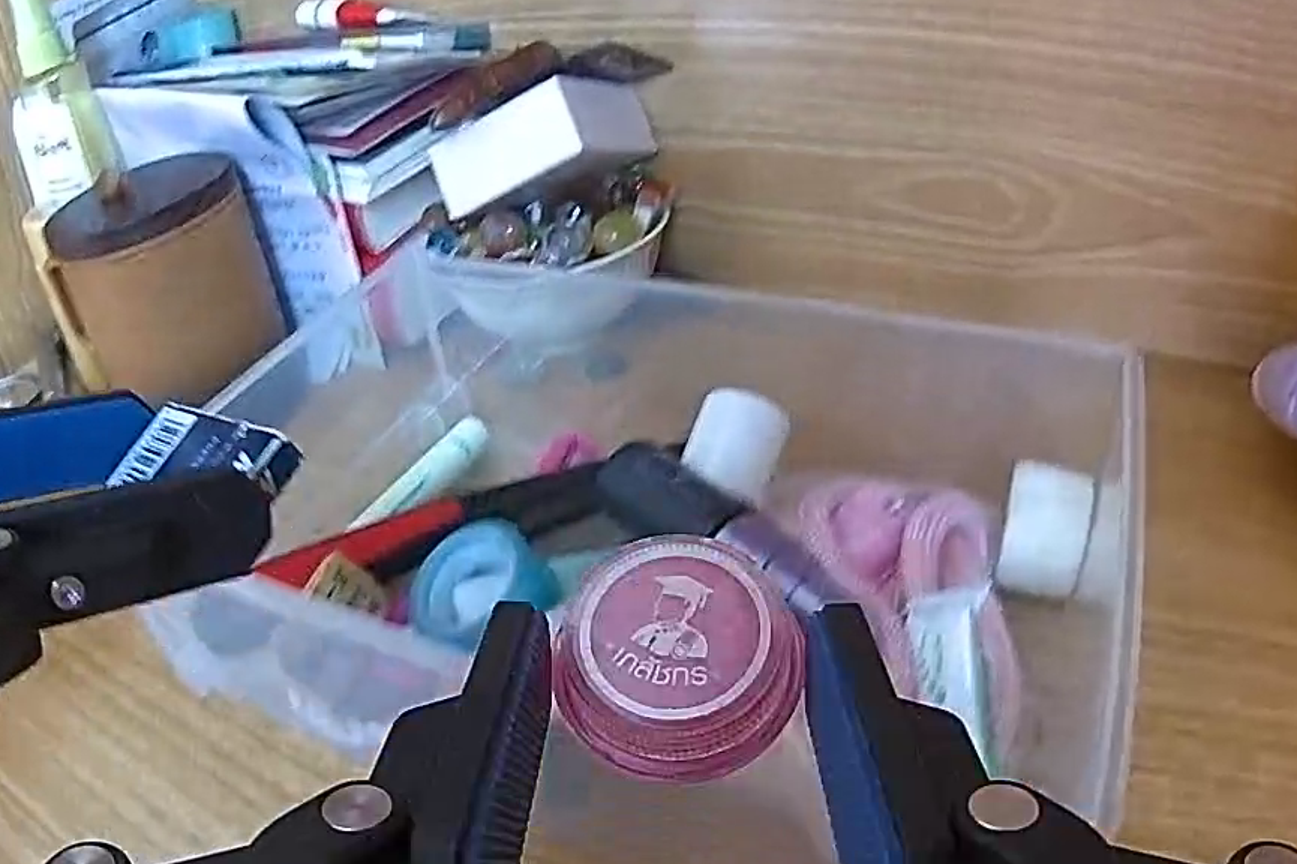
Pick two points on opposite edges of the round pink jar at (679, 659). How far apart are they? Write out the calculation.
True size ≈ 3.3 cm
Edge pixels: (669, 780), (690, 539)
Size in pixels = √((690 − 669)² + (780 − 539)²) = 242 px
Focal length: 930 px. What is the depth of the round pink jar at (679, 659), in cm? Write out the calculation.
Distance from the camera = focal length × true size / size in pixels = 930 × 3.3 / 242 = 12.7 cm
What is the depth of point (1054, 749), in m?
0.219
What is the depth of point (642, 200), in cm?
38.0
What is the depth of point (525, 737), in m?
0.098
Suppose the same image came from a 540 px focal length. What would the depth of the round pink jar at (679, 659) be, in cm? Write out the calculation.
Distance from the camera = focal length × true size / size in pixels = 540 × 3.3 / 242 = 7.4 cm
